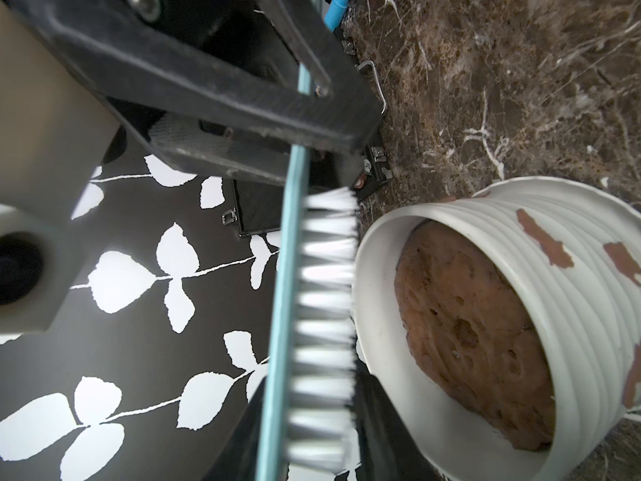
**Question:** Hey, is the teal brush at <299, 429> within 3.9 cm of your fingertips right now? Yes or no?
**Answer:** yes

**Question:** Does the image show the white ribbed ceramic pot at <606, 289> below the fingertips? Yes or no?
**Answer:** no

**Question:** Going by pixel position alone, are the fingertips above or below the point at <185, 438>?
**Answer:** above

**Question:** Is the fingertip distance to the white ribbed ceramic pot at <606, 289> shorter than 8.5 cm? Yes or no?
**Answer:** no

